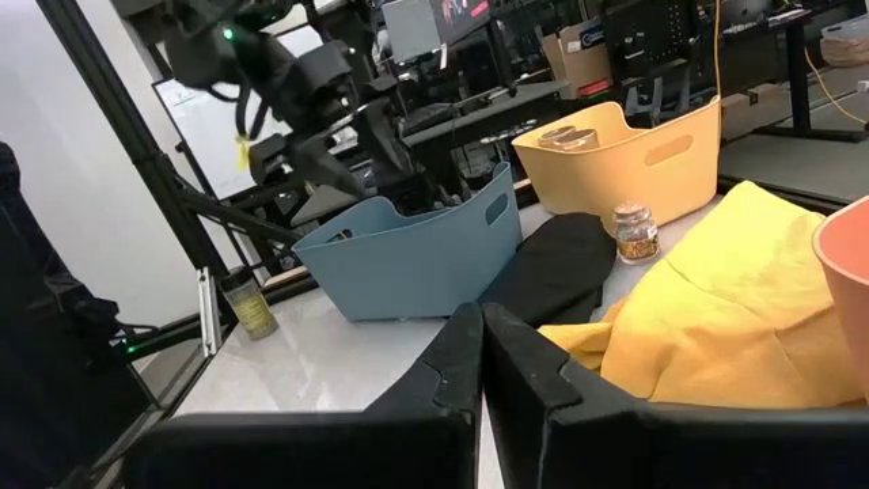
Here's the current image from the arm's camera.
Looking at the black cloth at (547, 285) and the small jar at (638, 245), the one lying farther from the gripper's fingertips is the small jar.
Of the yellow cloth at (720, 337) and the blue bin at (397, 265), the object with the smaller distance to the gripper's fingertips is the yellow cloth.
